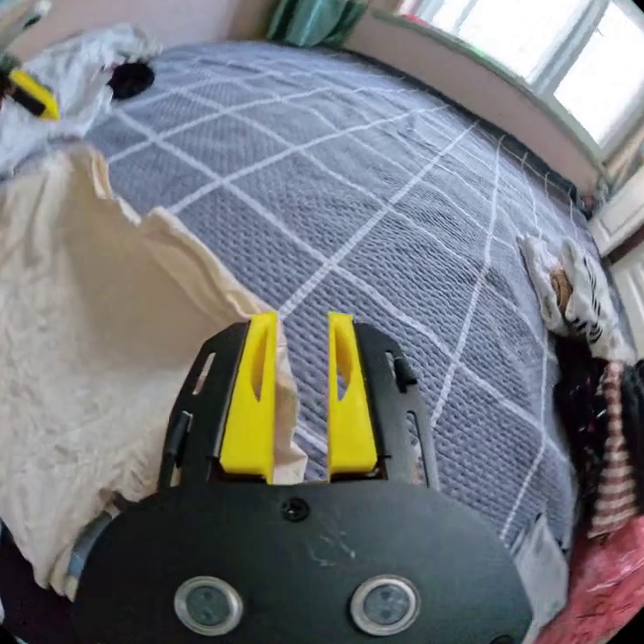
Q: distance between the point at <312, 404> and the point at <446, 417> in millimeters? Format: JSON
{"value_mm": 147}
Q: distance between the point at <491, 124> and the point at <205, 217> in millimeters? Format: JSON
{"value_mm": 1714}
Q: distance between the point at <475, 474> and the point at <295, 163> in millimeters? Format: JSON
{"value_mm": 488}
